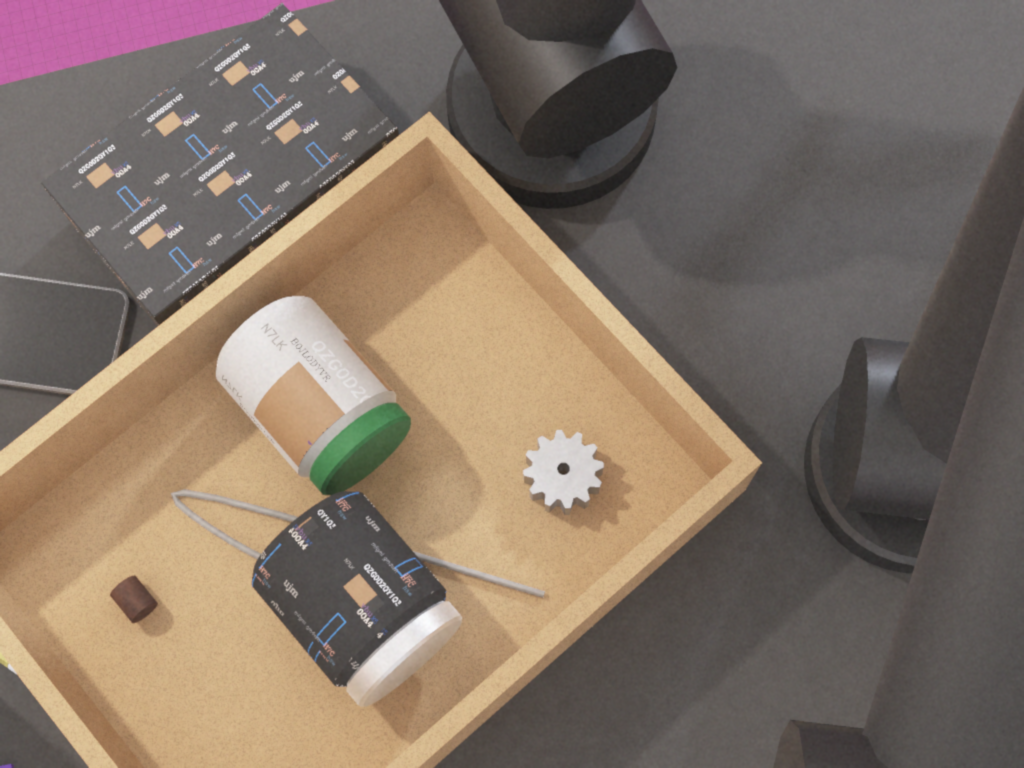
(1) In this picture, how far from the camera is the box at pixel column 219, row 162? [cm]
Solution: 97.8 cm.
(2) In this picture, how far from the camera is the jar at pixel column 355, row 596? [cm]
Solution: 87.4 cm.
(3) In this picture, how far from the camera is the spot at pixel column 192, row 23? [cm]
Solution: 190.4 cm.
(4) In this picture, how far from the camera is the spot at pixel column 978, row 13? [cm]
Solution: 107.3 cm.
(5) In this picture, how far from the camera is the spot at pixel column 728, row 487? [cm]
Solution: 90.6 cm.
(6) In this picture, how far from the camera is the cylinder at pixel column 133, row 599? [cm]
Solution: 94.5 cm.
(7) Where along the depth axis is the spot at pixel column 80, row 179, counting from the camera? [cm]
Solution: 97.6 cm.
